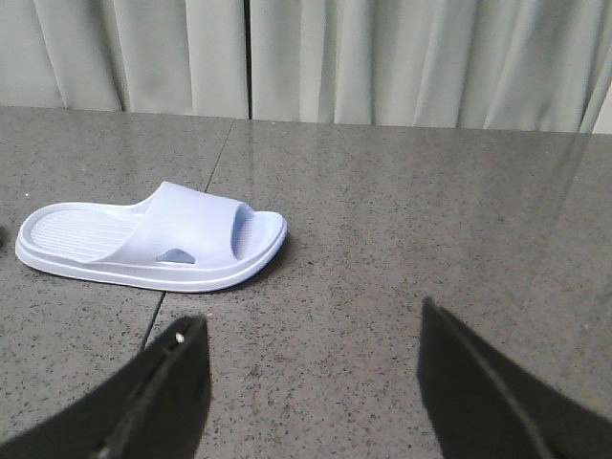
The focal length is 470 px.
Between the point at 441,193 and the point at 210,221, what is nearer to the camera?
the point at 210,221

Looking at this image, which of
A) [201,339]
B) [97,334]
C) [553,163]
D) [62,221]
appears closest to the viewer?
[201,339]

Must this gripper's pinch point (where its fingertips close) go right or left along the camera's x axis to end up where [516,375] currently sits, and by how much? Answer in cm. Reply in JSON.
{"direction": "right", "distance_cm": 3.4}

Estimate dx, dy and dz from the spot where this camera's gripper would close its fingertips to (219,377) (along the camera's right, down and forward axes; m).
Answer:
(-0.062, 0.080, 0.217)

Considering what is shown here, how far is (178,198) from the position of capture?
42.7 centimetres

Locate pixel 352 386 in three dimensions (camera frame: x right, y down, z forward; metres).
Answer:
(0.034, 0.117, 0.330)

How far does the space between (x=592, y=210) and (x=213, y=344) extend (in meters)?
0.454

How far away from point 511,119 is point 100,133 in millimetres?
614

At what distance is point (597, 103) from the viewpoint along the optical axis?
0.719 metres

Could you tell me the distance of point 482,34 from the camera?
2.212 feet

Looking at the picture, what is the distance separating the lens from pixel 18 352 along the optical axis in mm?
345

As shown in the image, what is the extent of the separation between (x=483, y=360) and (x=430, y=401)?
0.087 feet

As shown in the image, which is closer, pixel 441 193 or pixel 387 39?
pixel 441 193

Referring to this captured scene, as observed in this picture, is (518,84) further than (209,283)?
Yes

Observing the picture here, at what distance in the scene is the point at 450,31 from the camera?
66.3 centimetres

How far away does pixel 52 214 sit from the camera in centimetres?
44.5

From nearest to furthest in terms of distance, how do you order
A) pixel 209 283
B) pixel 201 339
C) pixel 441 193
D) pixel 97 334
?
pixel 201 339 → pixel 97 334 → pixel 209 283 → pixel 441 193

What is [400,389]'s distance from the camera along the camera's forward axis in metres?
0.330

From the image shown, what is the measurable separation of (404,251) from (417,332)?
4.18 inches

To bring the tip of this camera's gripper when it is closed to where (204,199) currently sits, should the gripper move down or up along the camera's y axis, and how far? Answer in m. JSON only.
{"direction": "up", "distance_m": 0.050}

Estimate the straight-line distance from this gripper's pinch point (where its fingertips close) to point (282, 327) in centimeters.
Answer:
26.5

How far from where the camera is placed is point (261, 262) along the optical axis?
1.345ft

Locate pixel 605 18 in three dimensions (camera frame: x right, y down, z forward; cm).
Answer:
(41.6, -27.5, 65.0)

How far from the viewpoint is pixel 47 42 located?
68.1 cm

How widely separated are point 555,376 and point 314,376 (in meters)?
0.175

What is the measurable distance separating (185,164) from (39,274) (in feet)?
0.776

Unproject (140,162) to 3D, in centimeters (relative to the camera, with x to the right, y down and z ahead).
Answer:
(-20.8, -7.2, 60.4)
